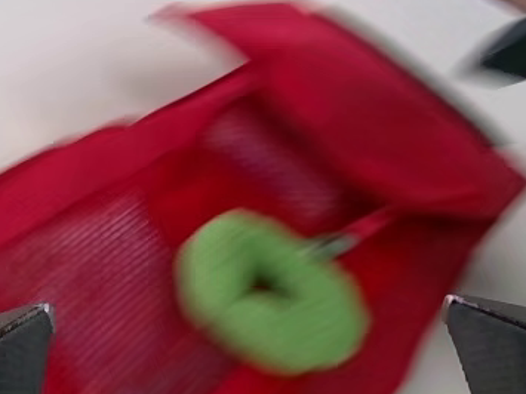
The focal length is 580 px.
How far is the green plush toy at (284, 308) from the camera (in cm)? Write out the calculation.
Real size ~ 7.3 cm
Endpoints: (191, 237), (349, 358)
Size in pixels = sqrt((349 - 191)**2 + (358 - 237)**2) = 199 px
Depth = focal length * real size / size in pixels = 580 * 7.3 / 199 = 21.3 cm
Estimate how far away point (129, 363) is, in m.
0.197
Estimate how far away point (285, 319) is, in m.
0.210
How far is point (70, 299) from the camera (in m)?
0.203
